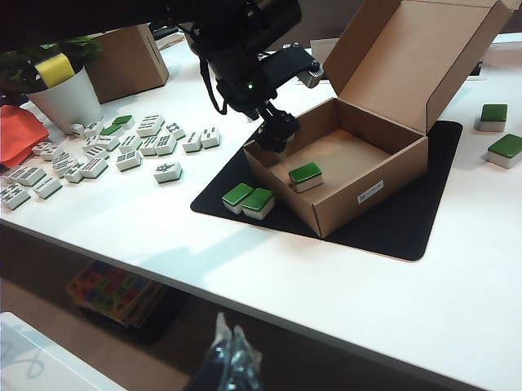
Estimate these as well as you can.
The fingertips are 28 centimetres off the table.
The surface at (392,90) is 8 centimetres above the table.
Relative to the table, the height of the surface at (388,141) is 3 centimetres.
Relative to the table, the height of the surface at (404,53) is 11 centimetres.
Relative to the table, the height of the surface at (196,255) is 0 centimetres.
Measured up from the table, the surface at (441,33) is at 13 centimetres.
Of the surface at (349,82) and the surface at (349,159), the surface at (349,159) is lower.
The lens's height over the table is 37 centimetres.
